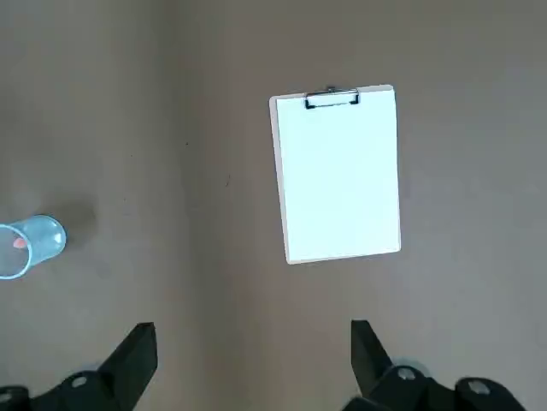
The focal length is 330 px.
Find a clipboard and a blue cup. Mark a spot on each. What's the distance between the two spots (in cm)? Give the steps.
Clipboard: at (336, 173), depth ≈ 60.6 cm
Blue cup: at (27, 246), depth ≈ 51.4 cm
Difference across the image ≈ 51.4 cm
Depth difference = 60.6 - 51.4 = 9.2 cm
Straight-line distance = √(difference across the image² + depth difference²) = √(51.4² + 9.2²) = 52.2 cm
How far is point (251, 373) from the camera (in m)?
0.662
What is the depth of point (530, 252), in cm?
64.0
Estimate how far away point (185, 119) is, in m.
0.585
